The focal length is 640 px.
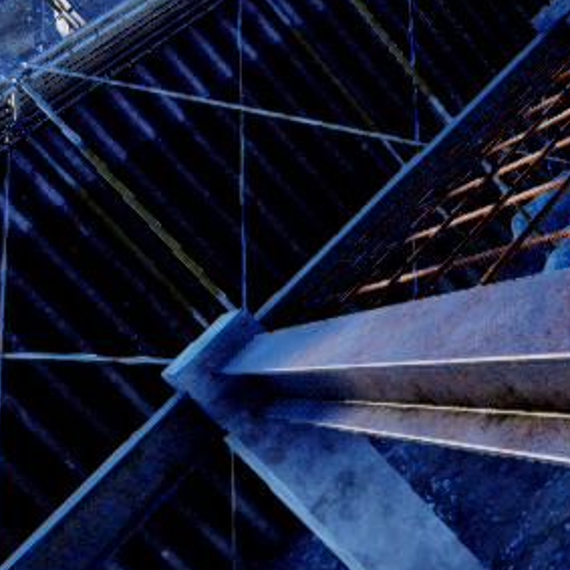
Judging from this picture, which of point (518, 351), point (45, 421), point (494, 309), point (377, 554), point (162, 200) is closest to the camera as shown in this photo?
point (518, 351)

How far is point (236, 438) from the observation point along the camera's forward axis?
13.8ft

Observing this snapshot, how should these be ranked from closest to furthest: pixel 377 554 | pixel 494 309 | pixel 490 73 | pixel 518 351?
pixel 518 351 < pixel 494 309 < pixel 377 554 < pixel 490 73

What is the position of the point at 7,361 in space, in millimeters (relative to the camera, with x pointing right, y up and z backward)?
(-3250, -900, -7981)

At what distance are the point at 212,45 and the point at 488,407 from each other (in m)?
8.41

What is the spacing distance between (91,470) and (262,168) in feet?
15.0

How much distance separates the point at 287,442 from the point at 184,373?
808mm

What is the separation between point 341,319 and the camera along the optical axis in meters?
2.83

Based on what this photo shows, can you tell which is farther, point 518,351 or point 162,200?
point 162,200

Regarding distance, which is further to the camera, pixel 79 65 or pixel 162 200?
pixel 162 200

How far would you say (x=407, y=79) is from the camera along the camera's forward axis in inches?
407

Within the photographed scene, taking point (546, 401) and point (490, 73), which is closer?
point (546, 401)

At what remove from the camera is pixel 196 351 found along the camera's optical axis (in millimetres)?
4212

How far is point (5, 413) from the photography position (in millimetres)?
7826

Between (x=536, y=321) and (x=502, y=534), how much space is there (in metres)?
5.45

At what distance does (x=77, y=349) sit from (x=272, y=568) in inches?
144

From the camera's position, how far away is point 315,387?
327 cm

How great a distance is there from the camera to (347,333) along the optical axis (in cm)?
258

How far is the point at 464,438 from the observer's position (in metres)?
2.03

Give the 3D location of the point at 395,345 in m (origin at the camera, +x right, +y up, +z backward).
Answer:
(0.37, -0.19, -2.06)

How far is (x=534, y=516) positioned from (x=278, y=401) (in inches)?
140

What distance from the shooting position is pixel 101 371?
818cm

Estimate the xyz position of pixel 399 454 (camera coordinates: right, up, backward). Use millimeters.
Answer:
(1508, -2170, -8236)
